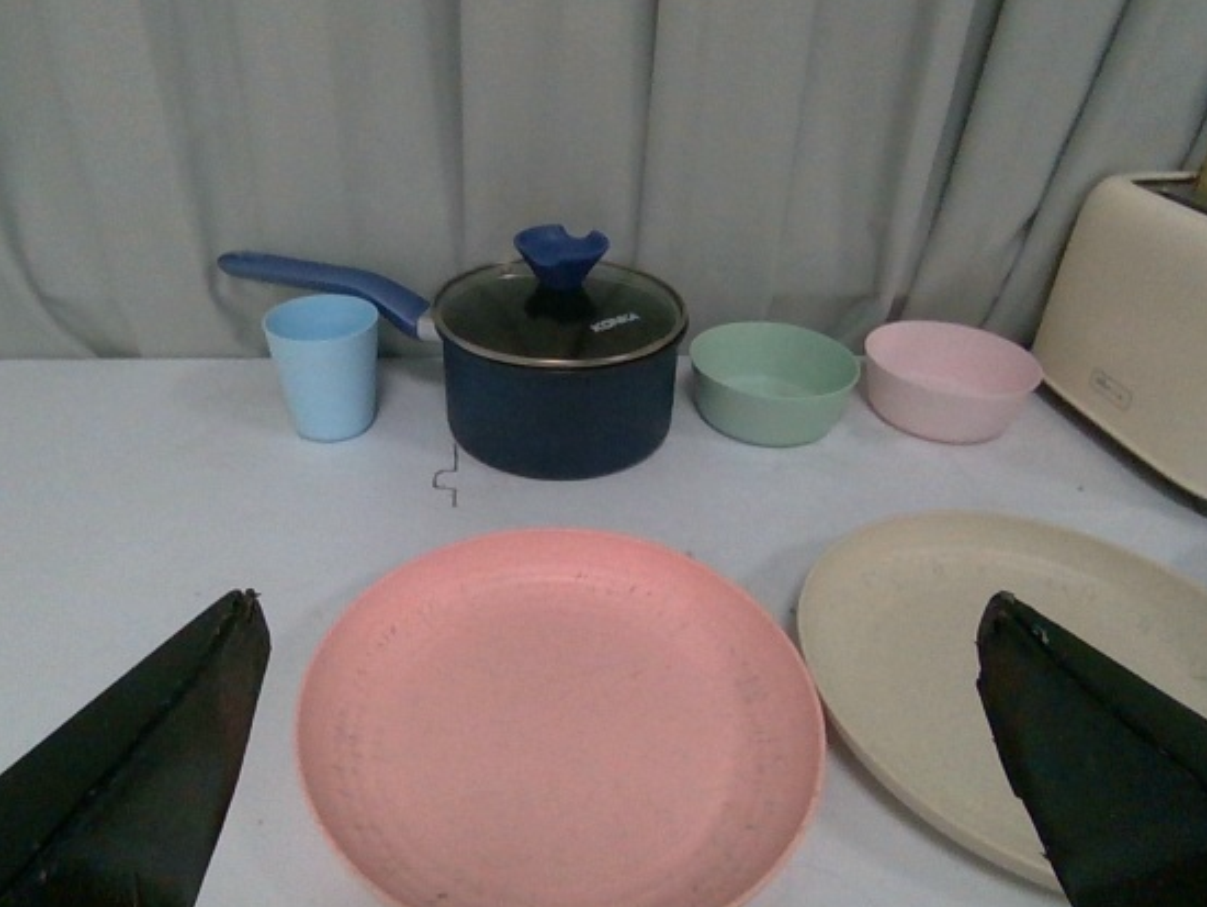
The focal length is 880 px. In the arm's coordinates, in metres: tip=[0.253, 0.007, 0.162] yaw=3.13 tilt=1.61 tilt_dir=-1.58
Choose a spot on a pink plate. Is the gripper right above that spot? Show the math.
Pink plate: at (560, 730)
Going straight down, the gripper lands: below the image
Offset right in the image: about 0.014 m
Offset up in the image: about 0.209 m
Image right, in the arm's axes = (cos(yaw), sin(yaw)) = (cos(3.13), sin(3.13)) = (-1.000, 0.012)
Image up, in the arm's axes = (-sin(yaw), cos(yaw)) = (-0.012, -1.000)
Move = offset right * image right + offset up * image up = 0.014 * (-1.000, 0.012) + 0.209 * (-0.012, -1.000) = (-0.017, -0.209) m
Goal = tip + move = (0.253, 0.007) + (-0.017, -0.209) = (0.236, -0.202) m
Distance to move = sqrt((-0.017)^2 + (-0.209)^2) = 0.210 m
Lined up (within 0.02 m)? 0.210 >= 0.02, so no
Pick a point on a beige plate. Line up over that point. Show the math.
Beige plate: at (898, 594)
Going straight down, the gripper lands: below the image
Offset right in the image: about 0.199 m
Offset up in the image: about 0.291 m
Image right, in the arm's axes = (cos(yaw), sin(yaw)) = (cos(3.13), sin(3.13)) = (-1.000, 0.012)
Image up, in the arm's axes = (-sin(yaw), cos(yaw)) = (-0.012, -1.000)
Move = offset right * image right + offset up * image up = 0.199 * (-1.000, 0.012) + 0.291 * (-0.012, -1.000) = (-0.202, -0.289) m
Goal = tip + move = (0.253, 0.007) + (-0.202, -0.289) = (0.051, -0.282) m
Distance to move = sqrt((-0.202)^2 + (-0.289)^2) = 0.353 m
Already lined up (within 0.02 m)? 0.353 >= 0.02, so no
